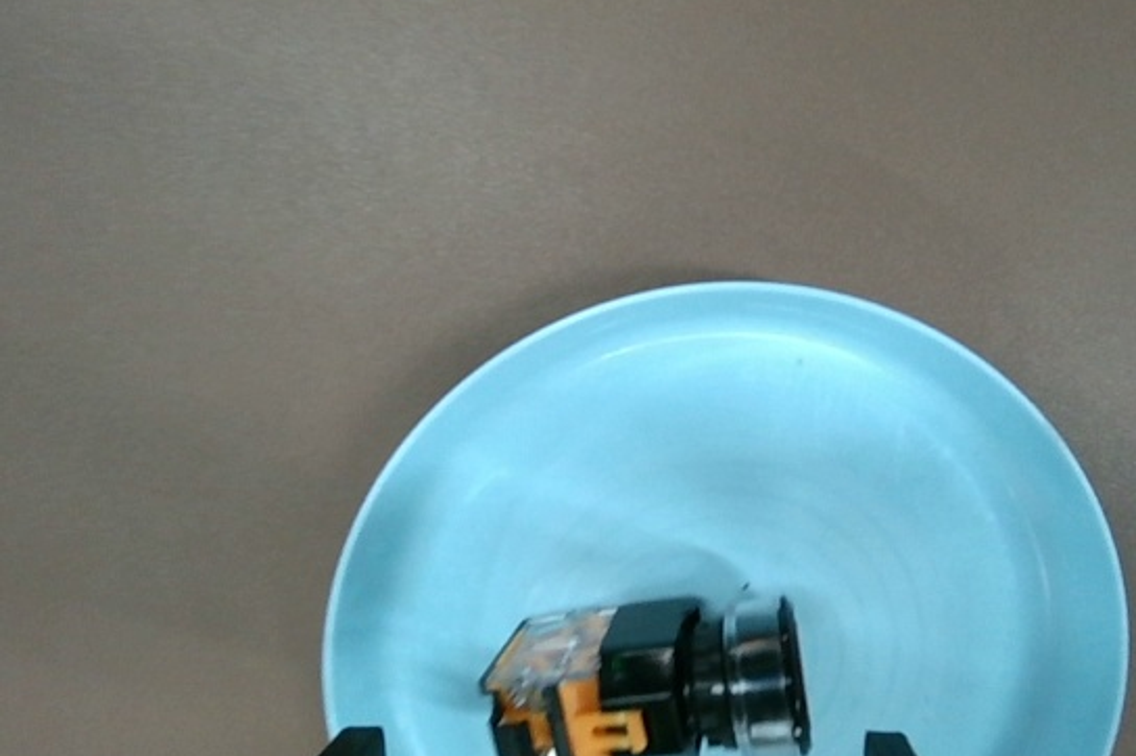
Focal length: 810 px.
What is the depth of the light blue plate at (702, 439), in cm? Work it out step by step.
Physical span ≈ 18.4 cm
Edge pixels: (328, 622), (1124, 622)
Span in pixels = 1124 - 328 = 796 px
Depth = focal length · physical span / span in pixels = 810 · 18.4 / 796 = 18.7 cm
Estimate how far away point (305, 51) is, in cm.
17.5
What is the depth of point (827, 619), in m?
0.20
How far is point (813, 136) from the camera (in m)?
0.18
